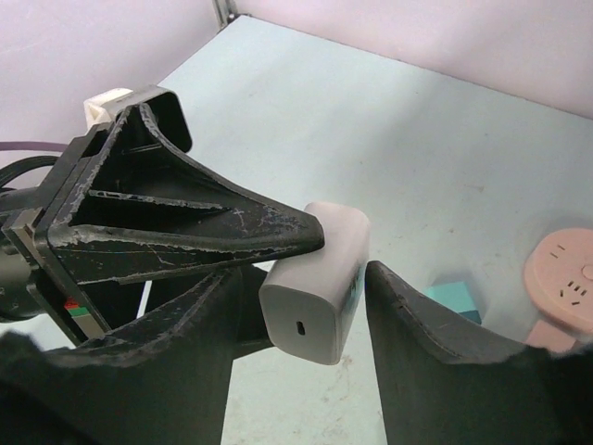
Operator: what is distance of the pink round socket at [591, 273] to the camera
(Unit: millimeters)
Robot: Close to 370 mm.
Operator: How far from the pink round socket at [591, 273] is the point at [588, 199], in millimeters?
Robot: 119 mm
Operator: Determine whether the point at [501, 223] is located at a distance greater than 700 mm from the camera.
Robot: No.
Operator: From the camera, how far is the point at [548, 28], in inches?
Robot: Around 18.3 in.
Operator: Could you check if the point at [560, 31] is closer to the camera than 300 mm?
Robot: No.
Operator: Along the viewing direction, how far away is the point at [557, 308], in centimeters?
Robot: Roughly 36.3 cm from the viewpoint.
